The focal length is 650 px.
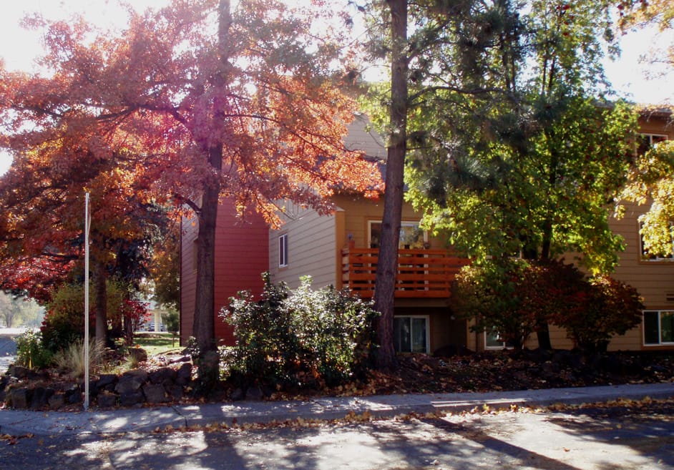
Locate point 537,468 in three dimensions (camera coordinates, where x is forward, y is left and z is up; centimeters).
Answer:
(682, -212, -246)

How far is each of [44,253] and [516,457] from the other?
1298 cm

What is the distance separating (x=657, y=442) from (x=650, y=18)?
11211mm

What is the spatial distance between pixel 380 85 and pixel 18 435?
10223mm

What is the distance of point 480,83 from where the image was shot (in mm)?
14062

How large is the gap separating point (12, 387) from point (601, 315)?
12.3 m

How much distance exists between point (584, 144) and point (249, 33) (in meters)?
8.02

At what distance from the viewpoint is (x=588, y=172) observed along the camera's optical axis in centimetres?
1504

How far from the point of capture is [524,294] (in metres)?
14.9

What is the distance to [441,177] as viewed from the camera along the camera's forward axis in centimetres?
1287

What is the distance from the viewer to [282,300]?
39.0 ft

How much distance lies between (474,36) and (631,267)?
11790 mm

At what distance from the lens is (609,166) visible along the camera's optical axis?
15.2 meters

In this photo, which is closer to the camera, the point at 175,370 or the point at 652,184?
the point at 175,370

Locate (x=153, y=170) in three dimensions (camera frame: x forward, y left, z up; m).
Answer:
(13.02, 3.70, 1.30)

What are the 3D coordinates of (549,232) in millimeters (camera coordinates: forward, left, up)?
(15430, -5064, 51)

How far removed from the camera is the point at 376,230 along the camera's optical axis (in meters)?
19.5

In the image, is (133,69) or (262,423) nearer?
(262,423)

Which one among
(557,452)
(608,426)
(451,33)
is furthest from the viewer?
(451,33)

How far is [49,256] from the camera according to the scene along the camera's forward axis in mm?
18938

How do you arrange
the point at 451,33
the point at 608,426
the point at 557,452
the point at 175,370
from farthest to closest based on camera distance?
the point at 451,33 > the point at 175,370 > the point at 608,426 > the point at 557,452

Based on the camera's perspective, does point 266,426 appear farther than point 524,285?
No

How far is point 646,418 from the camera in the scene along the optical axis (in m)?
9.95
